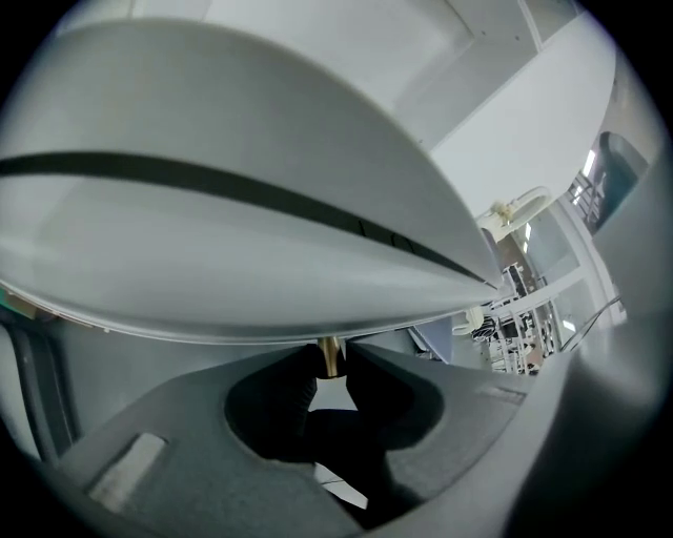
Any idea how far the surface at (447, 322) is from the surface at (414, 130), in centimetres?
about 89.2cm
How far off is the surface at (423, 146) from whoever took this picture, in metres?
about 0.353m
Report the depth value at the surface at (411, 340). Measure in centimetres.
about 102.0cm
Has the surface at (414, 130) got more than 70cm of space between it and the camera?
no
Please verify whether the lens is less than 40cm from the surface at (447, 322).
no
